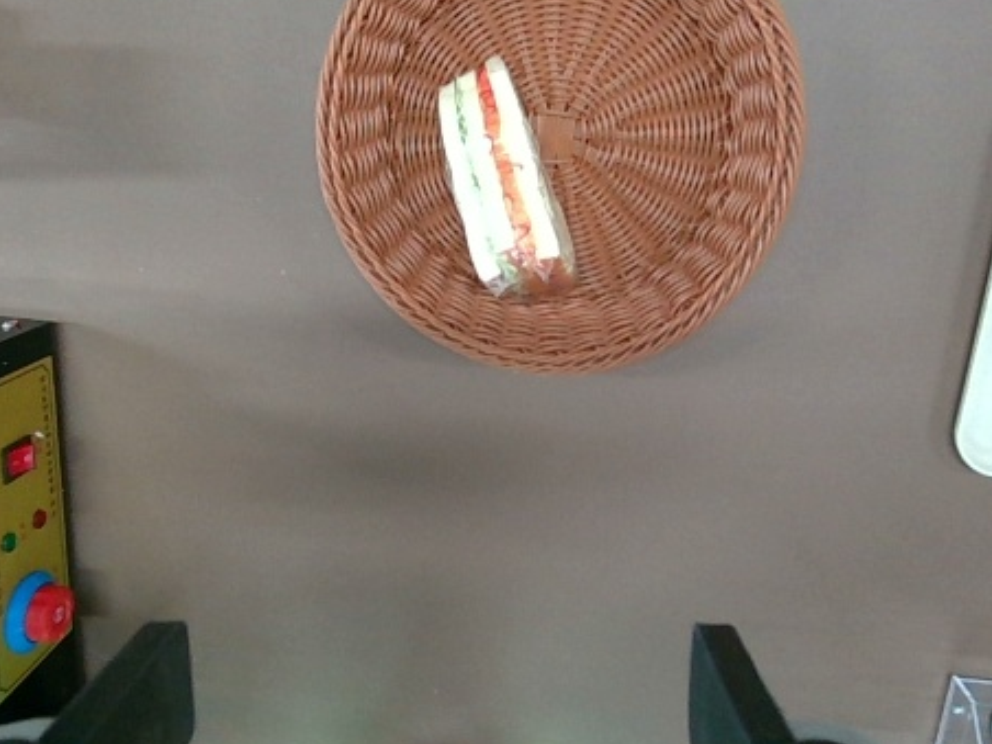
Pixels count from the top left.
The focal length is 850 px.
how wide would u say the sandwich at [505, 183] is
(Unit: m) 0.053 meters
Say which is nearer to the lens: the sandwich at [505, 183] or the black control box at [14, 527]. the sandwich
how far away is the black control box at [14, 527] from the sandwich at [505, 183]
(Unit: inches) 16.6 inches
